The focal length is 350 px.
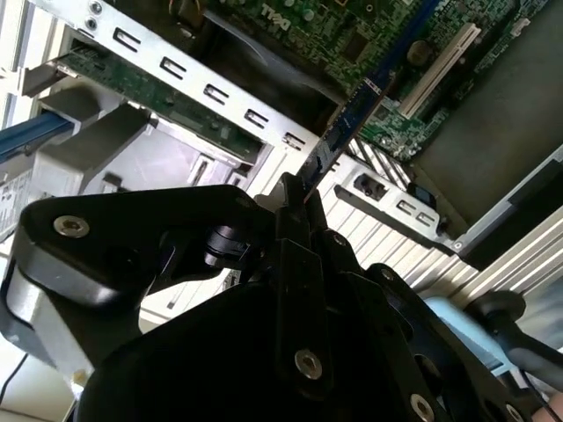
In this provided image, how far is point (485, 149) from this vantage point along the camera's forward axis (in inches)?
10.68

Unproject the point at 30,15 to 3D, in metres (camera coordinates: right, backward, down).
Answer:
(-0.140, -0.193, -0.109)

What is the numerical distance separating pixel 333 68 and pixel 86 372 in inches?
11.85

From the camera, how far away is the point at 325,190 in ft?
1.25

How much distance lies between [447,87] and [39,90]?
32.3 cm

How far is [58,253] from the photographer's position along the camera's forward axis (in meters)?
0.07

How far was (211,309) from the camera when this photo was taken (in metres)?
0.07

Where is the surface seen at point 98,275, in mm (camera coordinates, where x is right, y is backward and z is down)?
(-35, -66, 12)

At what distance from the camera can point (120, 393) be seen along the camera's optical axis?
0.170 feet

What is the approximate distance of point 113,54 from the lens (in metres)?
0.29

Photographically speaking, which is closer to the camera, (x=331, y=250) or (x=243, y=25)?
(x=331, y=250)

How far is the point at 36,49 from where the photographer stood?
204 mm

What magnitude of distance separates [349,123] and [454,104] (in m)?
0.23

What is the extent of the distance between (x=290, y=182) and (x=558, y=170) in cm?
15.4

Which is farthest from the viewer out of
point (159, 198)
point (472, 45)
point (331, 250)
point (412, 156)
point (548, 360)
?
point (548, 360)

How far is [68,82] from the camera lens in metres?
0.32

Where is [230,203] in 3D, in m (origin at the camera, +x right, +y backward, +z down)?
(-0.015, -0.108, -0.002)

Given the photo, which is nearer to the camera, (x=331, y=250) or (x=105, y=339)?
(x=105, y=339)

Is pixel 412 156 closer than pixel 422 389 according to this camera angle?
No

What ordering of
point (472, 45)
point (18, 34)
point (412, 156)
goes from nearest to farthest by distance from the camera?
point (18, 34) < point (472, 45) < point (412, 156)

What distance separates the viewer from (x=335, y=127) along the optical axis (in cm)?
14.8

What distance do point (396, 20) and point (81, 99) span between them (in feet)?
0.95

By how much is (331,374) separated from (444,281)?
0.44 m
